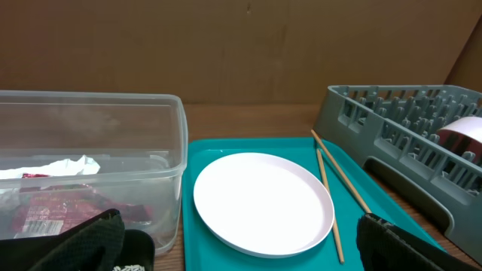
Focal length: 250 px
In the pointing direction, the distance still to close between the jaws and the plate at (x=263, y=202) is 19.0 centimeters.
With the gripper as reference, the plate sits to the right.
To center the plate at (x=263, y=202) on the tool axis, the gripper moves 3.1 centimeters to the right and 15.7 centimeters down.
